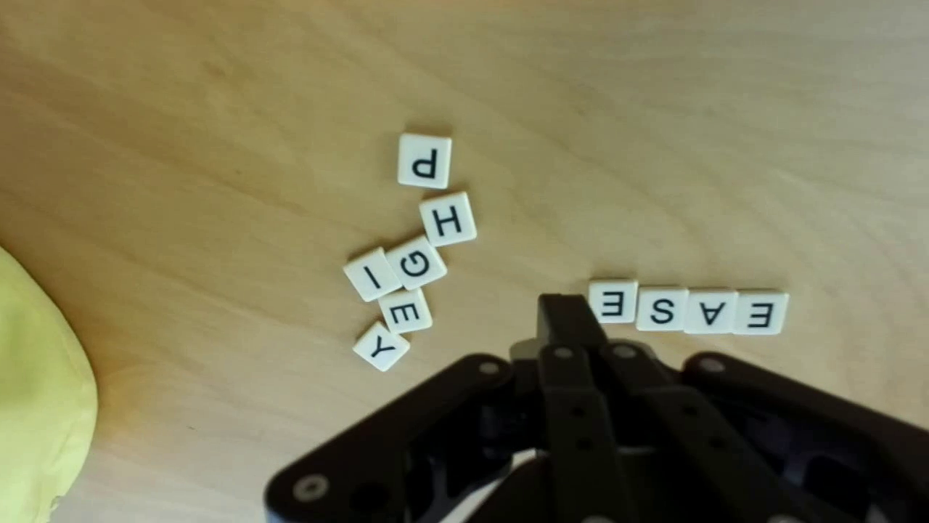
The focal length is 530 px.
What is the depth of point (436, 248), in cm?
21.3
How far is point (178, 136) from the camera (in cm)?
20.2
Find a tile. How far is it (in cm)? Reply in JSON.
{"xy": [369, 271], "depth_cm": 21.4}
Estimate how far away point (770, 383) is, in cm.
11.3
